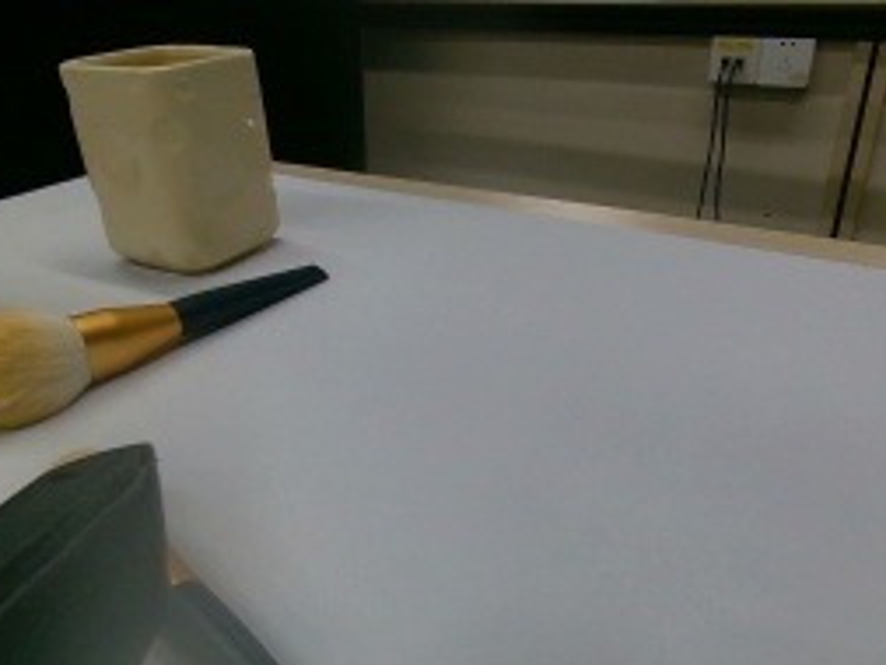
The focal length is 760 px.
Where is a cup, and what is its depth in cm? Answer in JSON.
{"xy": [162, 99], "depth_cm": 37.4}
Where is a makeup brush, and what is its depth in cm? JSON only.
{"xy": [26, 358], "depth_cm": 28.8}
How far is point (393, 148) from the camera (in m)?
1.74
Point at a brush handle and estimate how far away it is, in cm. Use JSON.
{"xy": [225, 306], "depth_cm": 36.8}
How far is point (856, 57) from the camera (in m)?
1.27
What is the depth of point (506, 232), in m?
0.47
